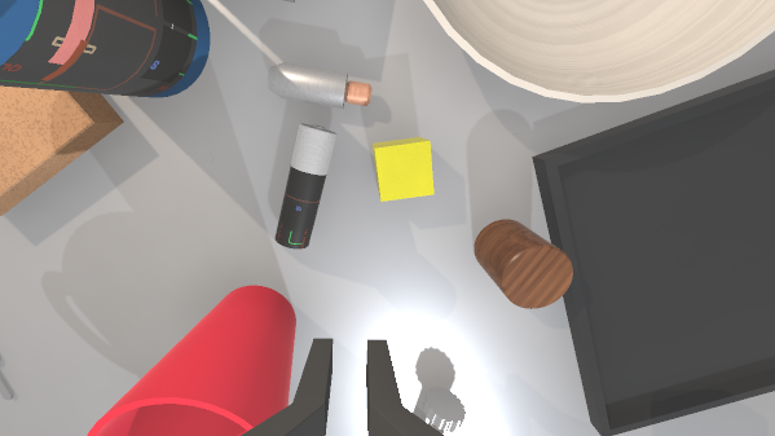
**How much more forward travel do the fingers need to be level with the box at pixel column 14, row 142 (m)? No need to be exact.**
Counting only the direction the gripper points, the box at pixel column 14, row 142 is ahead of the jaw tips by 0.07 m.

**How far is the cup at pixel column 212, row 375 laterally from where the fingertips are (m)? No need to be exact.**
Taken left-right from the claw, the cup at pixel column 212, row 375 is located 0.06 m left.

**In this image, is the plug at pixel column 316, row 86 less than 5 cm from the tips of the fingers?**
no

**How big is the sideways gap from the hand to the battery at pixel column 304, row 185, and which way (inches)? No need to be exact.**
The left-right offset of the battery at pixel column 304, row 185 with respect to the end effector is 1 in left.

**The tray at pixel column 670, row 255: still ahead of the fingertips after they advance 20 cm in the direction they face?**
no

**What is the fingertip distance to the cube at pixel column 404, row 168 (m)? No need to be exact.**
The cube at pixel column 404, row 168 is located 0.09 m from the end effector's fingertips.

